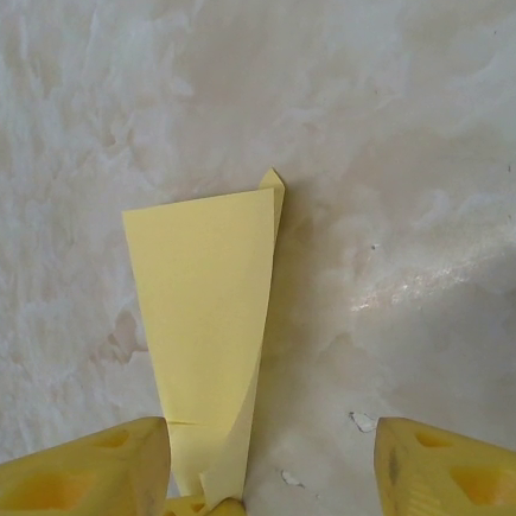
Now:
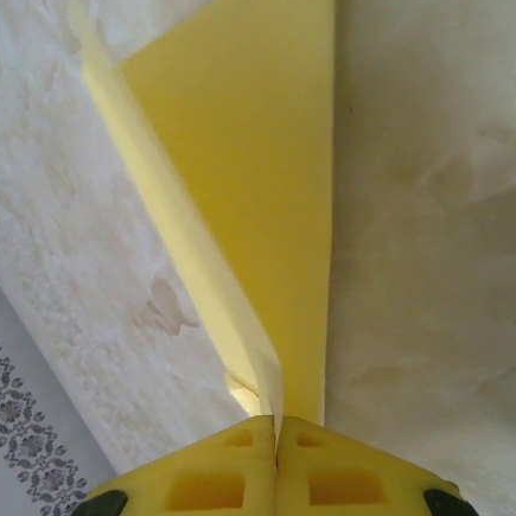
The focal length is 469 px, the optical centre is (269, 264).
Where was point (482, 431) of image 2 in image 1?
[319, 394]
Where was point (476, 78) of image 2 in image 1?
[315, 182]
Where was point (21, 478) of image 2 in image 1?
out of view
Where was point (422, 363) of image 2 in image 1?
[289, 349]
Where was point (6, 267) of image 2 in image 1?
out of view
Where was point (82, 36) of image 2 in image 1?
[117, 137]
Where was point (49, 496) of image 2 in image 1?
out of view
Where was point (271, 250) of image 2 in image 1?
[209, 271]
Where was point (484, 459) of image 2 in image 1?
[320, 417]
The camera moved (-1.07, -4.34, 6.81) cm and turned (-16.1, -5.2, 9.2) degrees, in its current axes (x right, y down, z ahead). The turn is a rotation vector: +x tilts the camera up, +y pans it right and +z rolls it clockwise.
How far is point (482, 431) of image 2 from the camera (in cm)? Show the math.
Match in image 1: (319, 394)
Lens distortion: small
With the camera's turn undone = (319, 394) rotated by (16.1, 5.2, -9.2) degrees = (370, 248)
Disparity in y = 248 - 431 = -183 px
Pixels from centre = 248 - 264 = -16 px
Depth = (focal length × move down - pixels from centre × move ahead) / disparity = (469 × (-4.34) - (-16) × 6.81) / (-183) = (-2035.46 - (-108.96)) / (-183) = -1926.5 / (-183) = 10.5 cm
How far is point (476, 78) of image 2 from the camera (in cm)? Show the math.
Match in image 1: (315, 182)
Lens distortion: small
With the camera's turn undone = (315, 182) rotated by (16.1, 5.2, -9.2) degrees = (339, 22)
Disparity in x = 339 - 476 = -137 px
Pixels from centre = 339 - 269 = 70 px
Depth = (focal length × move right - pixels from centre × move ahead) / disparity = (469 × (-1.07) - 70 × 6.81) / (-137) = (-501.83 - 476.7) / (-137) = -978.53 / (-137) = 7.1 cm
